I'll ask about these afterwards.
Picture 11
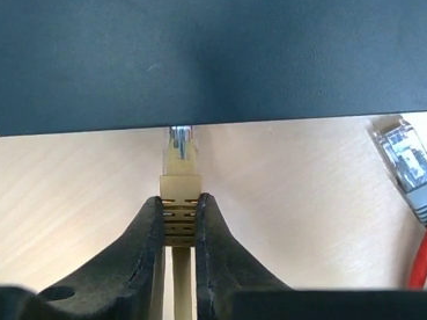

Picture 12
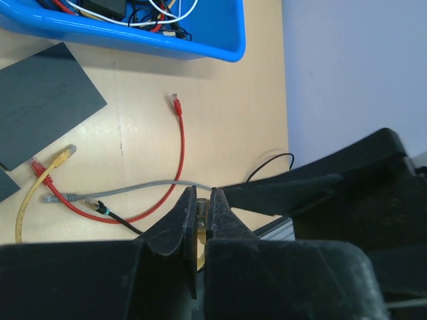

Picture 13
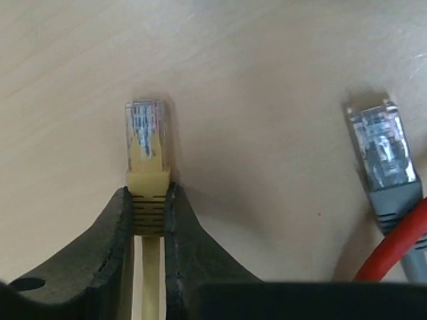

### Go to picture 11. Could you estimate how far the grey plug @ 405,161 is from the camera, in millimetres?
158 mm.

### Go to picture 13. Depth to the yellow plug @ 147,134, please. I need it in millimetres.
133 mm.

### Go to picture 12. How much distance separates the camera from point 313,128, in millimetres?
834 mm.

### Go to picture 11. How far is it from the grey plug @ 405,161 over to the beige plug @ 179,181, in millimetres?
78 mm.

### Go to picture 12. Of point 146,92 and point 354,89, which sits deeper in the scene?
Point 354,89.

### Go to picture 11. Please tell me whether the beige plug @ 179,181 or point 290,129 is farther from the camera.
Point 290,129.

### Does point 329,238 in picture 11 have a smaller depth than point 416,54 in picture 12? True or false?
True.

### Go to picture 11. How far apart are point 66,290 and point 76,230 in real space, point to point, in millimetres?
116 mm.

